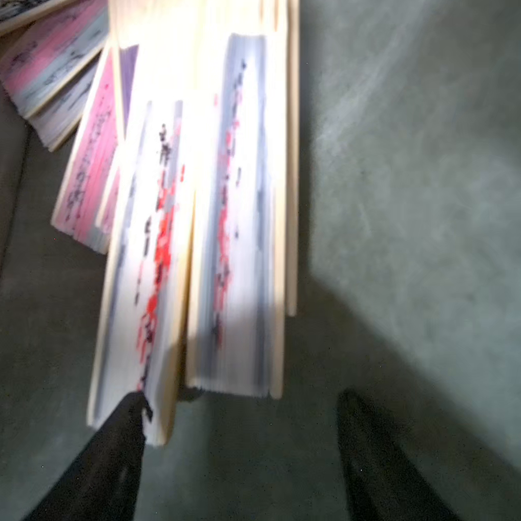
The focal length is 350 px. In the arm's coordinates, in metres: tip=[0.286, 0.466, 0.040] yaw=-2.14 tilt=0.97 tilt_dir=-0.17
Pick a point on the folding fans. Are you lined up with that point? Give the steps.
Folding fans: at (220, 227)
Going straight down, the gripper lands at: (272, 404)
Gap right in the image ≈ -0.001 m
Gap up in the image ≈ 0.046 m
Image right, in the arm's axes = (cos(yaw), sin(yaw)) = (cos(-2.14), sin(-2.14)) = (-0.539, -0.842)
Image up, in the arm's axes = (-sin(yaw), cos(yaw)) = (0.842, -0.539)
Move = gap right × image right + gap up × image up = -0.001 × (-0.539, -0.842) + 0.046 × (0.842, -0.539) = (0.039, -0.024) m
New position = tip + move = (0.286, 0.466) + (0.039, -0.024) = (0.325, 0.442) m
Length of the move = √(0.039² + (-0.024)²) = 0.046 m
Lined up (within 0.02 m)? 0.046 ≥ 0.02, so no
